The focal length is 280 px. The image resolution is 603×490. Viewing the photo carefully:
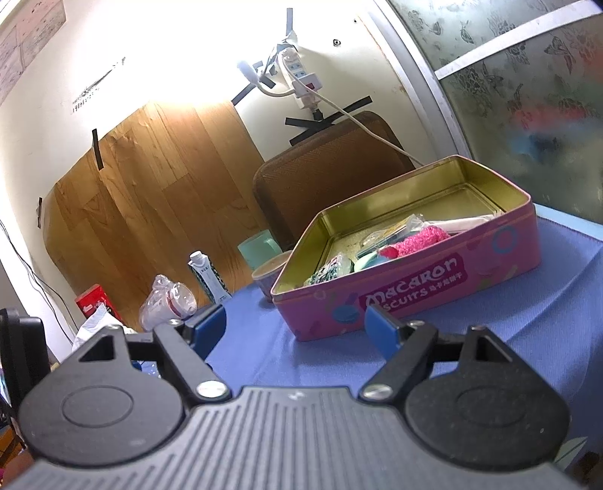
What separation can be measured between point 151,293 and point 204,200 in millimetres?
273

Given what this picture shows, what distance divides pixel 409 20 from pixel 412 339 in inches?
27.52

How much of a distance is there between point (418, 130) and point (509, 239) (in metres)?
0.53

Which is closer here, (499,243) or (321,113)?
(499,243)

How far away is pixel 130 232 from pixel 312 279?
1.852ft

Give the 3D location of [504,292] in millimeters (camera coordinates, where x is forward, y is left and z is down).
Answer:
(206, -200, 50)

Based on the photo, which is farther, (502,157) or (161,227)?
(161,227)

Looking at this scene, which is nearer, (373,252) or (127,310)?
(373,252)

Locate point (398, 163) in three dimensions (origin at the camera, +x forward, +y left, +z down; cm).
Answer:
(61.7, -25.5, -18.0)

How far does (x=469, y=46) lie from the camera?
357mm

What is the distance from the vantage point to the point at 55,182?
655 millimetres

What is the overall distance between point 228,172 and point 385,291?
506 millimetres

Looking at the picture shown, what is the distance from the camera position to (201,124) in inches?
24.42

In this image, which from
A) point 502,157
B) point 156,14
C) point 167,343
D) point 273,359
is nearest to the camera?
point 167,343

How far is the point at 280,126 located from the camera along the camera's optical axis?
2.064 feet

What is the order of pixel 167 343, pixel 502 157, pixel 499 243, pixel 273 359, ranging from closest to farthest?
pixel 167 343 → pixel 499 243 → pixel 273 359 → pixel 502 157

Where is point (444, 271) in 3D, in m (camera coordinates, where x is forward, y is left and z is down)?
(0.229, -0.140, 0.029)

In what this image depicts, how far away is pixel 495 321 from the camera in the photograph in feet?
0.61

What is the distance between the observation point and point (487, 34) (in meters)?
0.29

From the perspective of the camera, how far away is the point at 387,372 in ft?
0.21

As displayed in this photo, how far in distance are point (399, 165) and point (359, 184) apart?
0.11 metres

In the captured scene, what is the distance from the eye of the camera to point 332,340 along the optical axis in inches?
11.39

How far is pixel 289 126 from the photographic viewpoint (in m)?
0.63
